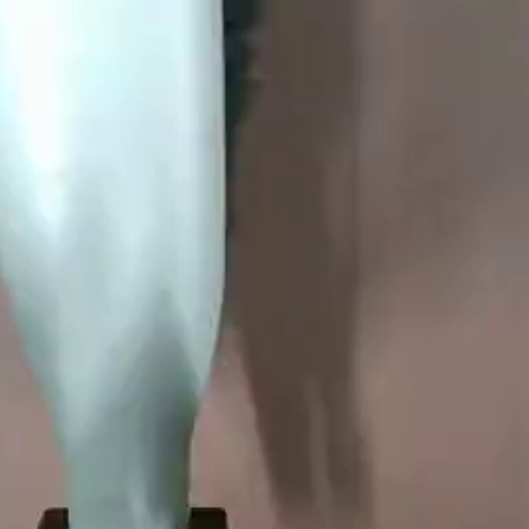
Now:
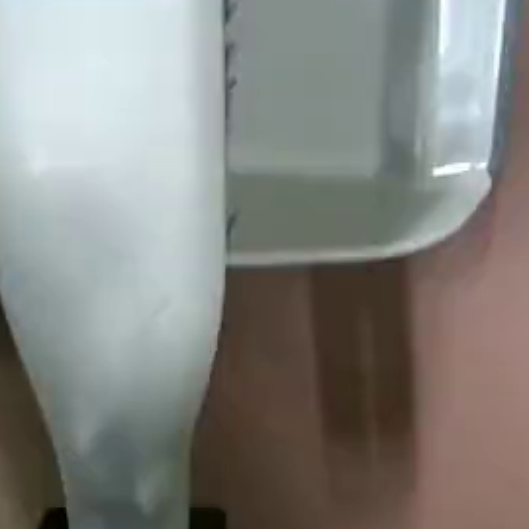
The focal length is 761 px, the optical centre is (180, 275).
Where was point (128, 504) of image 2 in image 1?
moved
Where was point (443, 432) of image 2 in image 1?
out of view
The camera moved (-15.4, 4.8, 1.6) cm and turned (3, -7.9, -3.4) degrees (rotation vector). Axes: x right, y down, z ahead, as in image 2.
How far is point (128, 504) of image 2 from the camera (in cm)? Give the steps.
In image 1: it moved, so can't triangulate
Estimated depth ≈ 11.8 cm
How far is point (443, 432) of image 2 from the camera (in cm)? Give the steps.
In image 1: out of view, so can't triangulate
Estimated depth ≈ 23.5 cm
